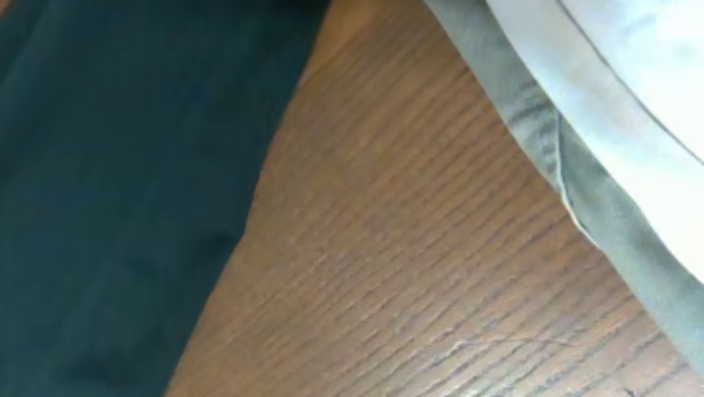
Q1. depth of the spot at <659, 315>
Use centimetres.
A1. It's about 18.0cm away.

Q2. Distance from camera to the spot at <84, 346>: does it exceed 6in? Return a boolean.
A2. True

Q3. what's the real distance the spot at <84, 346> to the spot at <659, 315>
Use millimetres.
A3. Somewhere around 219mm.

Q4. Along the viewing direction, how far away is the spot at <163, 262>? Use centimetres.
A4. Roughly 24.1cm from the viewpoint.

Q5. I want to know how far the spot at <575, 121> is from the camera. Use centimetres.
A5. I'd say 16.4cm.

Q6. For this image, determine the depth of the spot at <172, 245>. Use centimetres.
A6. About 23.8cm.

